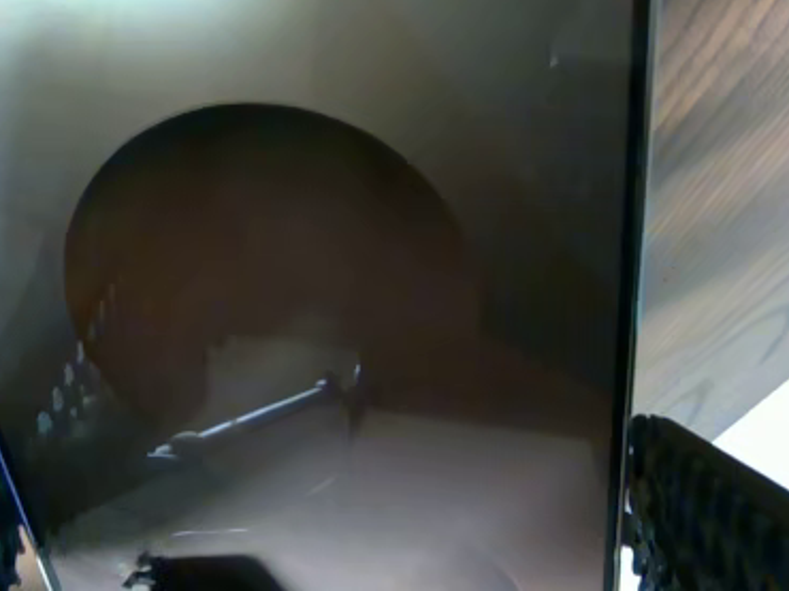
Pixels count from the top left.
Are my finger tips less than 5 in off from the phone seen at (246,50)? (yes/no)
yes
